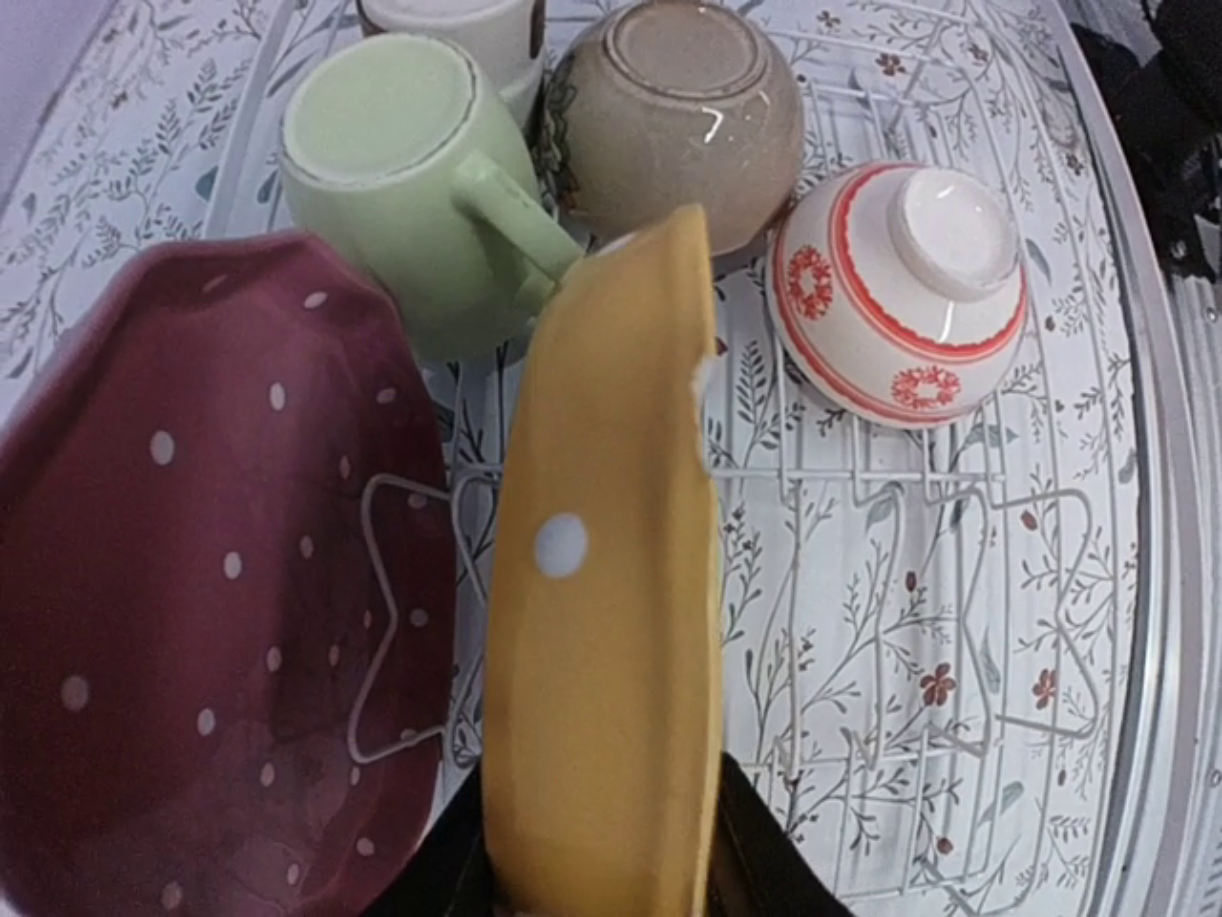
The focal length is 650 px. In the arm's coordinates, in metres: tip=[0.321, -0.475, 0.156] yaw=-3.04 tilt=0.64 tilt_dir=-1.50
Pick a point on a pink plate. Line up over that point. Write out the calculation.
Pink plate: pixel (193, 610)
Where the gripper would land: (607, 779)
Error right in the image ≈ -0.085 m
Error up in the image ≈ 0.023 m
Image right, in the arm's axes = (cos(yaw), sin(yaw)) = (cos(-3.04), sin(-3.04)) = (-0.995, -0.101)
Image up, in the arm's axes = (-sin(yaw), cos(yaw)) = (0.101, -0.995)
Move = error right × image right + error up × image up = -0.085 × (-0.995, -0.101) + 0.023 × (0.101, -0.995) = (0.087, -0.014) m
New position = tip + move = (0.321, -0.475) + (0.087, -0.014) = (0.408, -0.489) m
Length of the move = √(0.087² + (-0.014)²) = 0.088 m
Lined up to begin with (within 0.02 m)? 0.088 ≥ 0.02, so no
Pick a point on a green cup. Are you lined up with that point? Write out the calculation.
Green cup: pixel (405, 161)
Where the gripper would land: (607, 779)
Error right in the image ≈ -0.049 m
Error up in the image ≈ 0.130 m
Image right, in the arm's axes = (cos(yaw), sin(yaw)) = (cos(-3.04), sin(-3.04)) = (-0.995, -0.101)
Image up, in the arm's axes = (-sin(yaw), cos(yaw)) = (0.101, -0.995)
Move = error right × image right + error up × image up = -0.049 × (-0.995, -0.101) + 0.130 × (0.101, -0.995) = (0.062, -0.124) m
New position = tip + move = (0.321, -0.475) + (0.062, -0.124) = (0.383, -0.599) m
Length of the move = √(0.062² + (-0.124)²) = 0.139 m
Lined up (within 0.02 m)? 0.139 ≥ 0.02, so no
